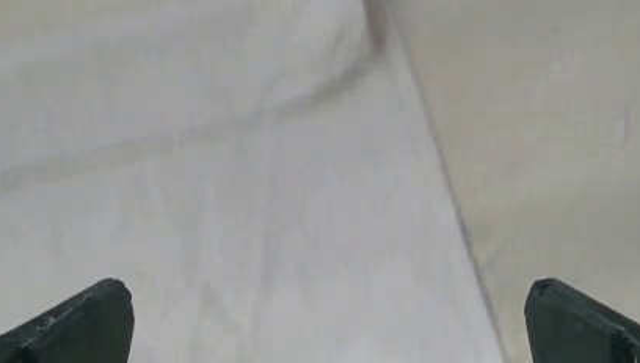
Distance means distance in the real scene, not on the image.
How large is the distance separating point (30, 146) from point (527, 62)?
0.249 meters

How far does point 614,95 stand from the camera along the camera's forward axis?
0.312 m

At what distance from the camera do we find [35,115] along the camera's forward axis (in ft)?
1.158

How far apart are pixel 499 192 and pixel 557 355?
7.41 inches

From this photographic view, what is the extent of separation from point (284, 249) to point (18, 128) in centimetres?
15.3

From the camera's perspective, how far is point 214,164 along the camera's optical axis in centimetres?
33.5

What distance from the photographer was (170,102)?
344mm

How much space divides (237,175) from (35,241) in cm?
10.8

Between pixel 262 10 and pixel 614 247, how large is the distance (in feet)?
0.662

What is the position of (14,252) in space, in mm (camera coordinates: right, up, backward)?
(-153, -36, -342)

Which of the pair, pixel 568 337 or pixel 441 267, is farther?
pixel 441 267

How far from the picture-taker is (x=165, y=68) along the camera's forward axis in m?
0.347

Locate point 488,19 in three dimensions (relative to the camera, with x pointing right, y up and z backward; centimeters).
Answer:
(8.0, 7.6, -32.7)

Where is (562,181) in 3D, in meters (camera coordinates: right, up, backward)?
(0.111, 0.000, -0.309)

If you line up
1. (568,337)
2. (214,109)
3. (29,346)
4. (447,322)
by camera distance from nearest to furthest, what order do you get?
(29,346), (568,337), (447,322), (214,109)

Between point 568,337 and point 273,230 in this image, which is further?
point 273,230

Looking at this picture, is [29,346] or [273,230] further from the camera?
[273,230]

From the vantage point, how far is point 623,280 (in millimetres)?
298

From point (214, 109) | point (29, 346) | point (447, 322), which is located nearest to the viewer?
point (29, 346)

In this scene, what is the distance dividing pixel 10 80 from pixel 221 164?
12.3 cm

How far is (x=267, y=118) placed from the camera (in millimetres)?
335

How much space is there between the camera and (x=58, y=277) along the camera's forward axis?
13.23 inches

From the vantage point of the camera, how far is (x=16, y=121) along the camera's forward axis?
354 millimetres
